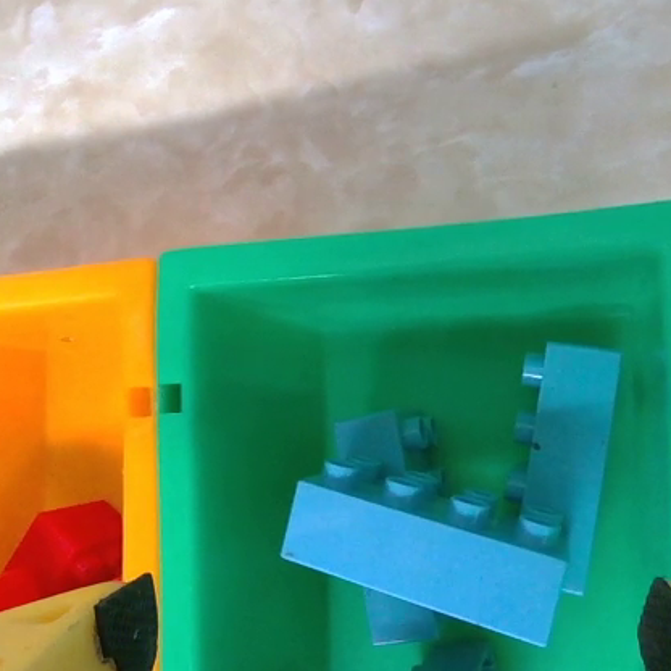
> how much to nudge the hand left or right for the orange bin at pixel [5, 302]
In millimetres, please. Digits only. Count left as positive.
101
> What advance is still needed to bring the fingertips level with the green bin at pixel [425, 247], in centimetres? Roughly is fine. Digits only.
6
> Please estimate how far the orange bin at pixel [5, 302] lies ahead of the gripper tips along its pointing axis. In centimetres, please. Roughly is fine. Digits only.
9
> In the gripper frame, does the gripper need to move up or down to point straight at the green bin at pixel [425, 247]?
up
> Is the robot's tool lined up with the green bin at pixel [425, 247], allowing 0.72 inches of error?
No
